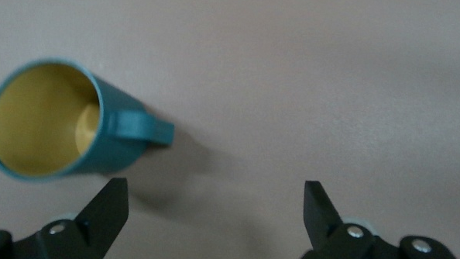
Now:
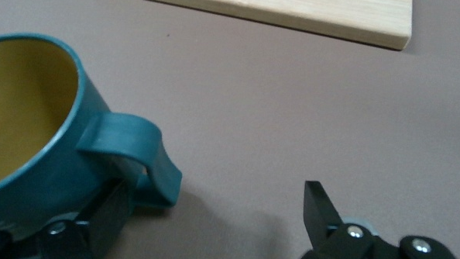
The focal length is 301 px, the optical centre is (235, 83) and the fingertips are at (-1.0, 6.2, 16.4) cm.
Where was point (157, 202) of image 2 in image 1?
[159, 144]
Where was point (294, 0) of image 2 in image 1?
out of view
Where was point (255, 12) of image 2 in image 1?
out of view
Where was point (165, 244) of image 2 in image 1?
[170, 164]
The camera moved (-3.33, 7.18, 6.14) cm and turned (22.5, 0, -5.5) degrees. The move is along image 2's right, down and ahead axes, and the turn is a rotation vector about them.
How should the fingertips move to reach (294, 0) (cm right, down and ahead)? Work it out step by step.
In image 1: out of view, so can't triangulate
Depth ≈ 27.4 cm
Right of the camera = (x - centre x) · depth / focal length = (294 - 235) · 27.4 / 301 = 5.4 cm
Down from the camera = (y - centre y) · depth / focal length = (0 - 83) · 27.4 / 301 = -7.6 cm
From the fingertips = (right, down, depth) - fingertips = (5.4, -7.6, 27.4) - (-1.0, 6.2, 16.4) = (6.4, -13.8, 11.0) cm
Between the fingers? no
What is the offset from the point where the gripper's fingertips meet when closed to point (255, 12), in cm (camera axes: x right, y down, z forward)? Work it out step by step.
In image 1: out of view, so can't triangulate
Depth ≈ 27.6 cm
Right of the camera = (x - centre x) · depth / focal length = (255 - 235) · 27.6 / 301 = 1.8 cm
Down from the camera = (y - centre y) · depth / focal length = (12 - 83) · 27.6 / 301 = -6.5 cm
From the fingertips = (right, down, depth) - fingertips = (1.8, -6.5, 27.6) - (-1.0, 6.2, 16.4) = (2.8, -12.7, 11.2) cm
Between the fingers? no
